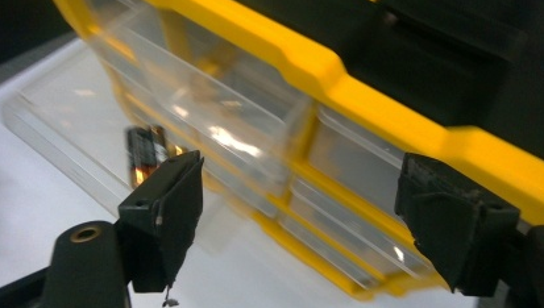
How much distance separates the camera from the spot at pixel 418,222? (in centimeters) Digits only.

8.7

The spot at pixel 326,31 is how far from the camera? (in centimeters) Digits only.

14.0

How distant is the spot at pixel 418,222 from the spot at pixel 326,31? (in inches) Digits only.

3.9

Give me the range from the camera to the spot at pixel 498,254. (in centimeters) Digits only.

6.8

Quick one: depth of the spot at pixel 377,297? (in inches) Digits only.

14.6

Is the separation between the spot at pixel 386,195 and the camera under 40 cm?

Yes.

